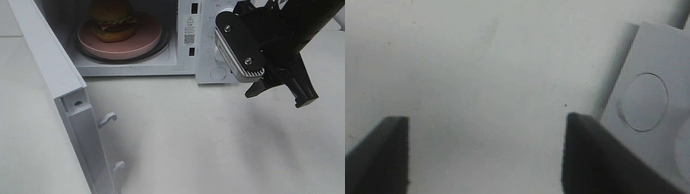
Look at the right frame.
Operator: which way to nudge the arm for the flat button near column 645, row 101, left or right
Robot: Right
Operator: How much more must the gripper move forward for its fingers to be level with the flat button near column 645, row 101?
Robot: 14.7 centimeters
